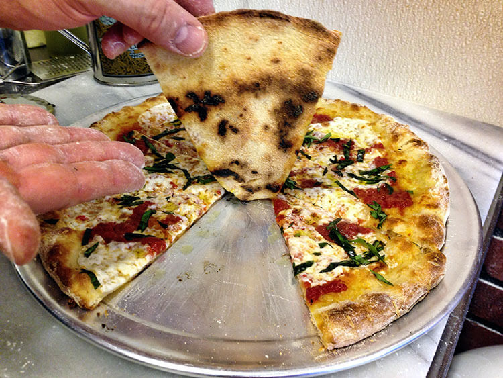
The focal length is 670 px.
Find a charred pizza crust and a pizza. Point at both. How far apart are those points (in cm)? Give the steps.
Charred pizza crust: pixel (249, 95), depth ≈ 57.9 cm
Pizza: pixel (317, 209), depth ≈ 59.7 cm
Difference in the image plane ≈ 11.6 cm
Depth difference = 59.7 - 57.9 = 1.8 cm
Straight-line distance = √(difference in the image plane² + depth difference²) = √(11.6² + 1.8²) = 11.7 cm
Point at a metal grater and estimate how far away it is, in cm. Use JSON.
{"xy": [61, 66], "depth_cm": 95.0}
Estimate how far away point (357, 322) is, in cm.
47.1
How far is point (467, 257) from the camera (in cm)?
52.6
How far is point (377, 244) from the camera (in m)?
0.55
